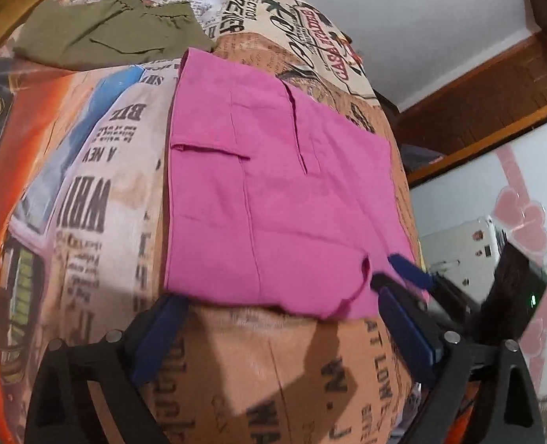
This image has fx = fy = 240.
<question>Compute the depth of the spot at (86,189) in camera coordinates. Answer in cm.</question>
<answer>11</answer>
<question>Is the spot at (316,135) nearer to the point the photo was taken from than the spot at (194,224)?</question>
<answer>no</answer>
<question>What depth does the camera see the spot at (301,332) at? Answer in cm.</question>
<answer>12</answer>
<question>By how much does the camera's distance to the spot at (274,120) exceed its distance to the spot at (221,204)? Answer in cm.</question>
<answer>5</answer>
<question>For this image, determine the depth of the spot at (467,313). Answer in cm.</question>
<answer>16</answer>
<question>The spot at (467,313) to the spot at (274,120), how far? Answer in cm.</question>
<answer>25</answer>
